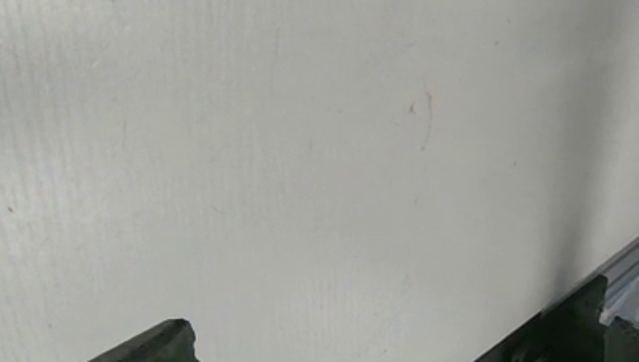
Of the pair the spot at pixel (x=214, y=45) and the spot at pixel (x=434, y=265), the one farther out is the spot at pixel (x=434, y=265).
Of the spot at pixel (x=356, y=39) and the spot at pixel (x=517, y=334), the one with the larger depth is the spot at pixel (x=517, y=334).
By my estimate, the spot at pixel (x=395, y=200) is 40.4 cm from the camera.
